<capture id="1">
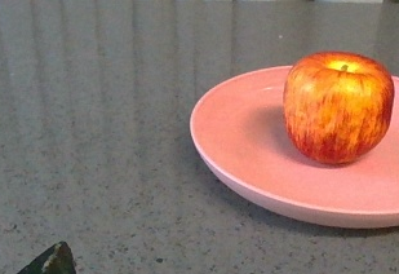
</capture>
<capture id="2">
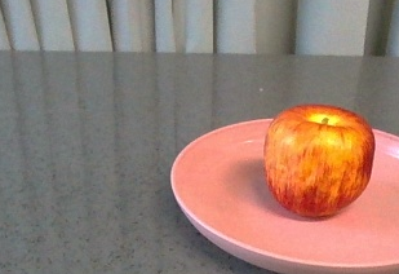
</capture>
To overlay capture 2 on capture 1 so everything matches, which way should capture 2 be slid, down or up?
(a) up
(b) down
a
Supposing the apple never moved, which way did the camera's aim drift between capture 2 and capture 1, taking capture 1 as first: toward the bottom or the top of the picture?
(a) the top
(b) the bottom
a
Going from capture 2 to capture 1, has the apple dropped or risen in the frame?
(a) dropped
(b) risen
b
